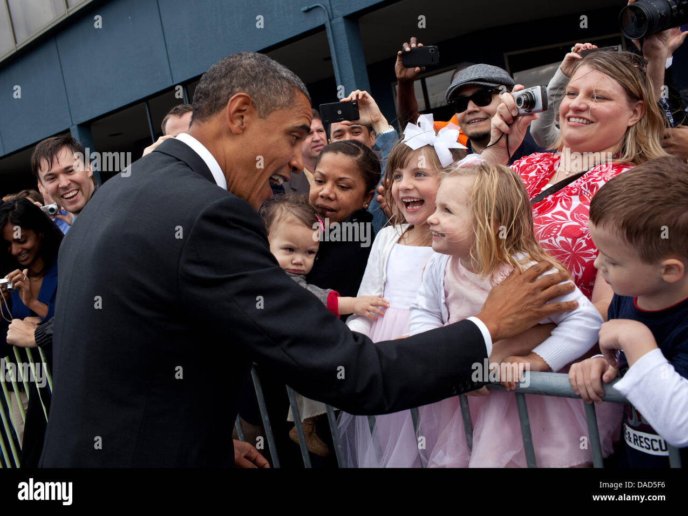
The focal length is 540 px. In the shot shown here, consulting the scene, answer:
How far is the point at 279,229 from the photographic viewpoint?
2756 millimetres

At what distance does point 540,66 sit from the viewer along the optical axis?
905 centimetres

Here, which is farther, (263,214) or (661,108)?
(263,214)

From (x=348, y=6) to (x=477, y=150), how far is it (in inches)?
162

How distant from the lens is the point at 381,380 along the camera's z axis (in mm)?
1378

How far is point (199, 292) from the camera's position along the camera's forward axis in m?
1.31

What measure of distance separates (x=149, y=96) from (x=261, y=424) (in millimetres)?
8283

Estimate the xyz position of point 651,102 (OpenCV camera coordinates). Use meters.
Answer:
(1.15, -0.58, 2.02)

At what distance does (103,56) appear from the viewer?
10.0 metres

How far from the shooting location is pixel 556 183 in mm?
2092

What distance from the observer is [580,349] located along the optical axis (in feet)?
5.38

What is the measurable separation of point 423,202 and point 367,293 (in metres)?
0.48

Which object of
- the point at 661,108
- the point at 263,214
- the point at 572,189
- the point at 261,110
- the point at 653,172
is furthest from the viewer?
the point at 263,214

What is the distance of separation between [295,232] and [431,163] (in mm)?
766

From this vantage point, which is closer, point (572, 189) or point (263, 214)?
point (572, 189)

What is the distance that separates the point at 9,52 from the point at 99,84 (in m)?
3.37

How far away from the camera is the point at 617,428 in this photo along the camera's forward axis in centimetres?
168

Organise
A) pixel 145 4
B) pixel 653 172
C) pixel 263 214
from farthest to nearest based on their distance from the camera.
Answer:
pixel 145 4
pixel 263 214
pixel 653 172

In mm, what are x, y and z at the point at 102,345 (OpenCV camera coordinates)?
(-608, 220, 1357)

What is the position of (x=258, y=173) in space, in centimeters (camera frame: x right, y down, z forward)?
(-27, -27, 170)

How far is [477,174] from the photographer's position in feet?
6.15

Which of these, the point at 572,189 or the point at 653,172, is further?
the point at 572,189

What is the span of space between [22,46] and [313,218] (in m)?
11.8
